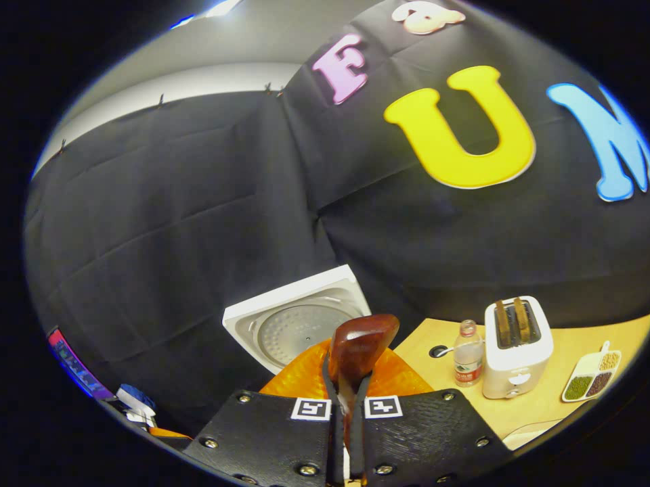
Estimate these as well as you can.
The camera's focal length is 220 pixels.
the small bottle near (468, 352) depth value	28.1 cm.
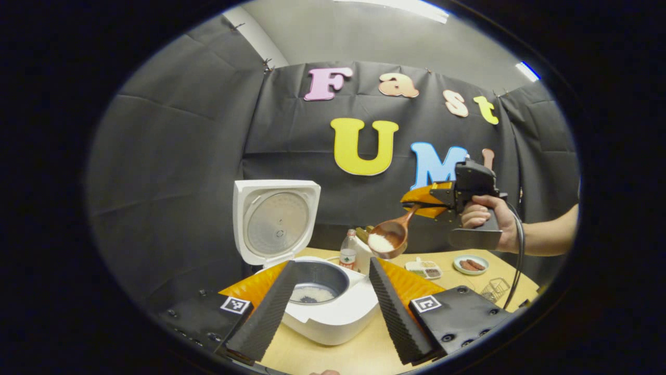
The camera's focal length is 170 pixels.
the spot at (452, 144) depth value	78.6 cm.
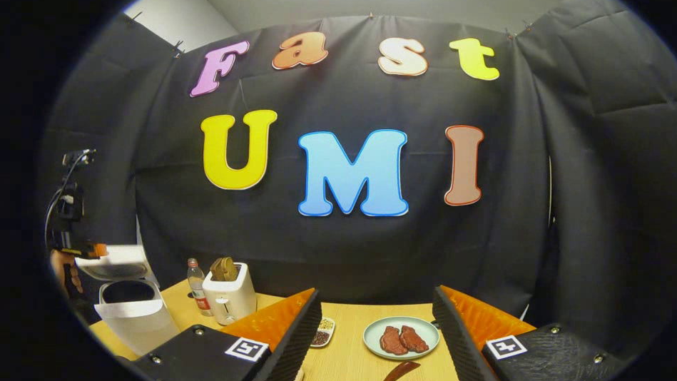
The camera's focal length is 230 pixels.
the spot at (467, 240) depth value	67.1 cm.
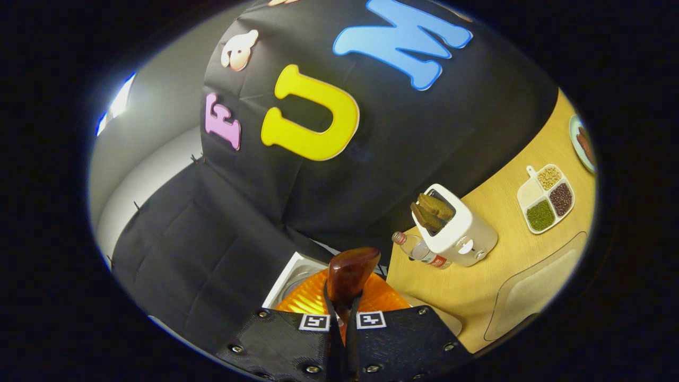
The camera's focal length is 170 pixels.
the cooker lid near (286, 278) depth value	33.2 cm.
